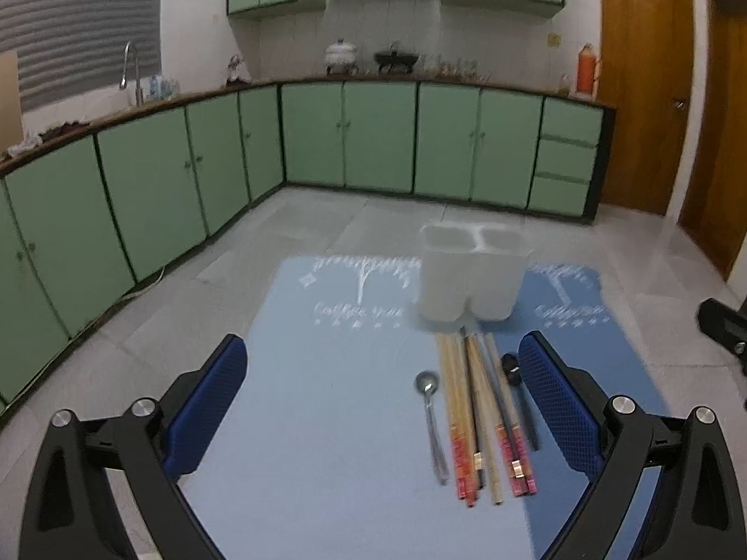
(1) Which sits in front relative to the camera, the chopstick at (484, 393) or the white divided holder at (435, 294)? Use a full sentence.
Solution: Of the chopstick at (484, 393) and the white divided holder at (435, 294), the lower depth value goes to the chopstick.
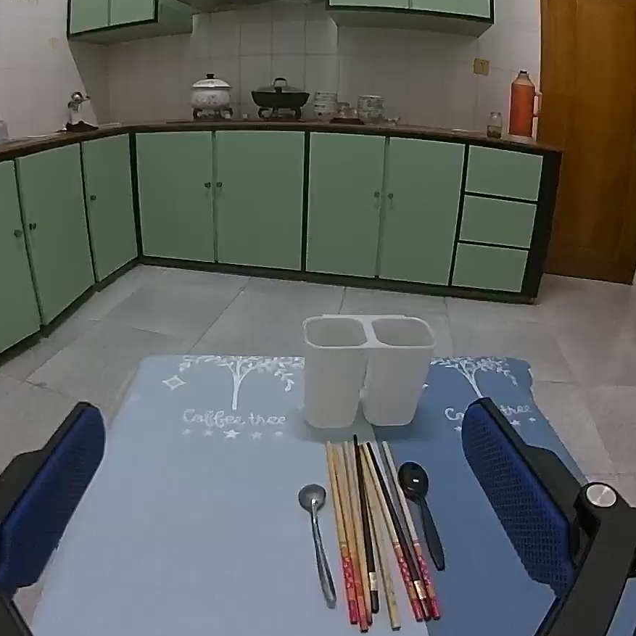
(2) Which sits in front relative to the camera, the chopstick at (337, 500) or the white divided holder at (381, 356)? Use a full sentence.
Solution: Of the chopstick at (337, 500) and the white divided holder at (381, 356), the lower depth value goes to the chopstick.
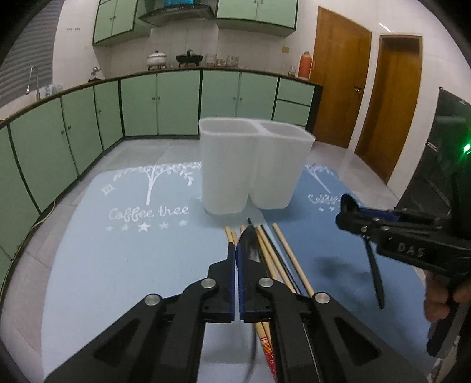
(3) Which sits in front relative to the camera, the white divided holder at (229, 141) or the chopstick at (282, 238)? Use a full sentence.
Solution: Of the white divided holder at (229, 141) and the chopstick at (282, 238), the lower depth value goes to the white divided holder.
